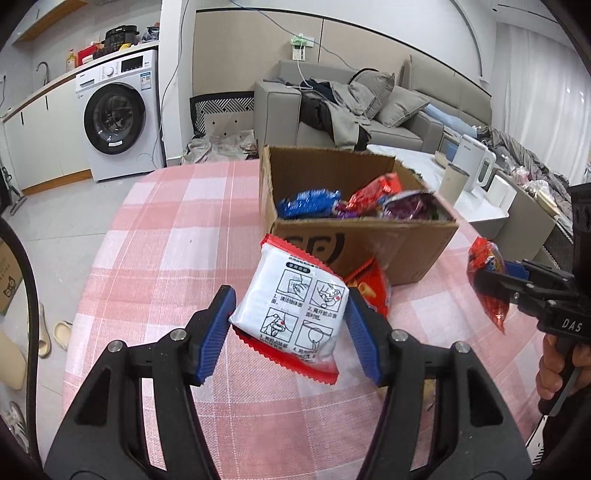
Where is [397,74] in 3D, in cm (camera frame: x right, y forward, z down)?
(129.3, 203.4, -193.2)

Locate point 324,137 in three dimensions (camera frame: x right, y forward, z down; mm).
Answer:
(218, 1399, -637)

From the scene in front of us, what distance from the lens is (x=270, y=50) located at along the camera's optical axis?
1.741 meters

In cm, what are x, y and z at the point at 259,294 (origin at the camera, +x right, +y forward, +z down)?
(-1.5, 10.1, 2.8)

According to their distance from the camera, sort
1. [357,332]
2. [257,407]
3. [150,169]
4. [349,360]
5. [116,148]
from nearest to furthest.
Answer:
[357,332] < [257,407] < [349,360] < [116,148] < [150,169]

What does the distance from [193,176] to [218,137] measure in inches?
79.61

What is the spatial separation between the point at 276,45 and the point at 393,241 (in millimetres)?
2441

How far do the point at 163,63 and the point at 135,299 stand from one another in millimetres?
1836

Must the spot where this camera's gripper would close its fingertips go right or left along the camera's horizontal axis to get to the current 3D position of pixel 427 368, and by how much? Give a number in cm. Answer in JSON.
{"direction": "right", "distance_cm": 5.0}

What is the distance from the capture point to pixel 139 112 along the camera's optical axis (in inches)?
49.54

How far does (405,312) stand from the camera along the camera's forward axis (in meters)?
0.262

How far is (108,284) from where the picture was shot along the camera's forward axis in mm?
235

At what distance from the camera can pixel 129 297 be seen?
232 millimetres

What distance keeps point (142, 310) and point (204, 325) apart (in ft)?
0.710

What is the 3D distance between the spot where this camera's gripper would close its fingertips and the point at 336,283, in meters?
0.035

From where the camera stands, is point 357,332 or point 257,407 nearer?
point 357,332

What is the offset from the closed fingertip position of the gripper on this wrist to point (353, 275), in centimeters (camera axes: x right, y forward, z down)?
(6.8, 10.9, 1.2)

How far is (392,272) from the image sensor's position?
0.884 ft

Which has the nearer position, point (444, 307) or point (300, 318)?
point (300, 318)

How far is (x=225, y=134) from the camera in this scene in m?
2.240

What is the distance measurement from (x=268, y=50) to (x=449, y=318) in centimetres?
251.6

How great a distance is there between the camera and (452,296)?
285 millimetres

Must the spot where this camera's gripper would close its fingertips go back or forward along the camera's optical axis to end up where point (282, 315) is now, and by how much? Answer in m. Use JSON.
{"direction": "back", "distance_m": 0.035}

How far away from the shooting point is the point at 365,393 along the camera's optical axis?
7.18 inches

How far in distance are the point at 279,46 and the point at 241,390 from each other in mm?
2573

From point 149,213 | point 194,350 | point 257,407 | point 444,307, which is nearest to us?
point 194,350

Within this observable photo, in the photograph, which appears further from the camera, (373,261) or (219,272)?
(219,272)
